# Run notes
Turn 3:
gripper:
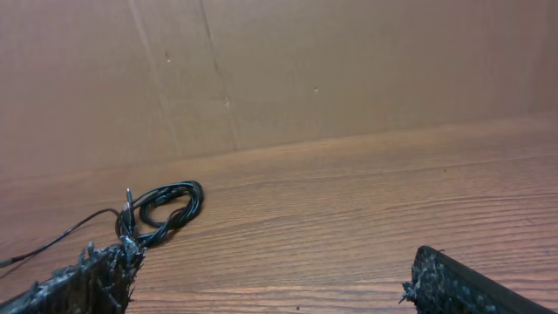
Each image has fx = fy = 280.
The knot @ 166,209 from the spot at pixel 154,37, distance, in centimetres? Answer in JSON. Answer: {"value_cm": 34.6}
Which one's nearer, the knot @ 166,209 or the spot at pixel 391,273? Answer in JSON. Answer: {"value": "spot at pixel 391,273"}
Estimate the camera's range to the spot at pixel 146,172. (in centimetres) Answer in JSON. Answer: {"value_cm": 63.8}
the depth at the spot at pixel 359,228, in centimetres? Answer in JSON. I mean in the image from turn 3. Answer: {"value_cm": 35.8}
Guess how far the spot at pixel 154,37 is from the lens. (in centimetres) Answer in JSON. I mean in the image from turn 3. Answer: {"value_cm": 56.5}
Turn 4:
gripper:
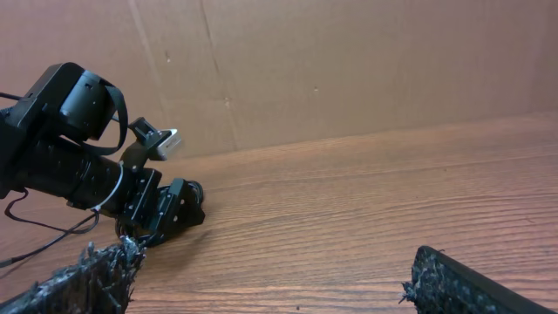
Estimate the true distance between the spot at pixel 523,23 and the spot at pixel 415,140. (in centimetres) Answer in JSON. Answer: {"value_cm": 27.0}
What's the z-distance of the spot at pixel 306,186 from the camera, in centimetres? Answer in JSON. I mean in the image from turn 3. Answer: {"value_cm": 46.6}
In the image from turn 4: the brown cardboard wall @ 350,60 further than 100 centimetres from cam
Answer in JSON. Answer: {"value": false}
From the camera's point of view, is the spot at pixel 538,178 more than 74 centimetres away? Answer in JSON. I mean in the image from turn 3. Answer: {"value": false}
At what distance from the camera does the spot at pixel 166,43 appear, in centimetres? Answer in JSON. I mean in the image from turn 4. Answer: {"value_cm": 56.8}
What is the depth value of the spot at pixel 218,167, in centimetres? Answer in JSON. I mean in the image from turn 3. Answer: {"value_cm": 58.9}
